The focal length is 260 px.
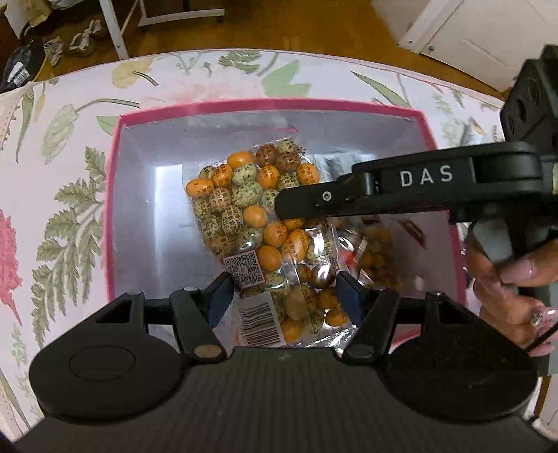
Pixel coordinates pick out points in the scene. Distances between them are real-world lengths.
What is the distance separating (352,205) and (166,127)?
169mm

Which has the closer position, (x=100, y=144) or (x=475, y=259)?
(x=475, y=259)

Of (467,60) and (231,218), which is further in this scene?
(467,60)

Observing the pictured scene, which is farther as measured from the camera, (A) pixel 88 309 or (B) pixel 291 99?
(A) pixel 88 309

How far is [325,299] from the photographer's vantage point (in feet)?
0.46

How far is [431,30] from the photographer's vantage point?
882 millimetres

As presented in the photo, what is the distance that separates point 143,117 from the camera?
7.11 inches

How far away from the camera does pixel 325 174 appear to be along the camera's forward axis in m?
0.29

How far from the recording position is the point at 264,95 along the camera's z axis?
1.032ft

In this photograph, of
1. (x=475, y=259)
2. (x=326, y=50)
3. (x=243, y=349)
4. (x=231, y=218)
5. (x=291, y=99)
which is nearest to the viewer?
(x=243, y=349)

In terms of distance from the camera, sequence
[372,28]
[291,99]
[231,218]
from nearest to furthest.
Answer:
[231,218], [291,99], [372,28]

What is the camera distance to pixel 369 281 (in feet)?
0.83

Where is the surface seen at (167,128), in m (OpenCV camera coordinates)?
(-0.098, -0.075, 0.200)

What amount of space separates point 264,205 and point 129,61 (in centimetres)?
36.0

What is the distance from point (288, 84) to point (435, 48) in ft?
4.17

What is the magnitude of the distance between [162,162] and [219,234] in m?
0.17

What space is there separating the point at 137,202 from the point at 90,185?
0.11m

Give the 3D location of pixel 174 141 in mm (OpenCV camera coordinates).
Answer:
(-101, -70, 225)

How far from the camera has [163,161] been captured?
0.849 feet

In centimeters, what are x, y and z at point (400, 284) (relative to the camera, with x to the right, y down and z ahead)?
(13.3, 7.7, 26.5)

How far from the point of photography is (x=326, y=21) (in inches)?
38.98

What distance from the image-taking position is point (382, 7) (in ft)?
3.43

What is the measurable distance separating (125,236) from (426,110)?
459mm
